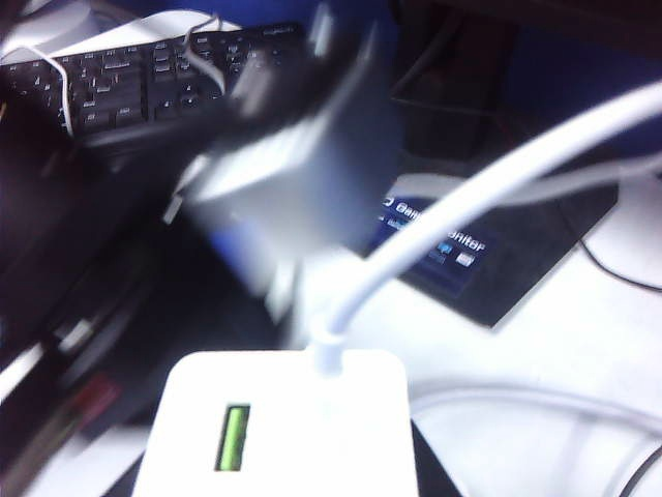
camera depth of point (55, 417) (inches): 5
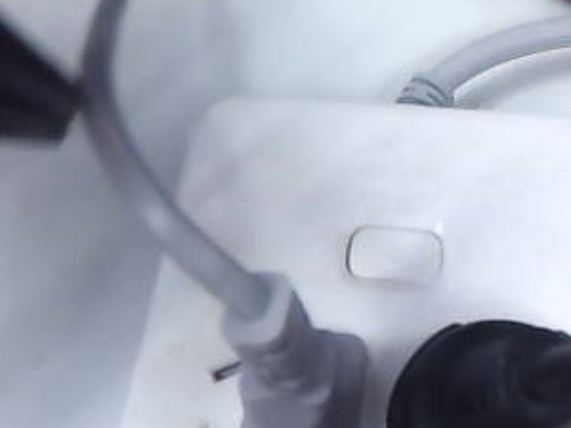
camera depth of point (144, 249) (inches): 8
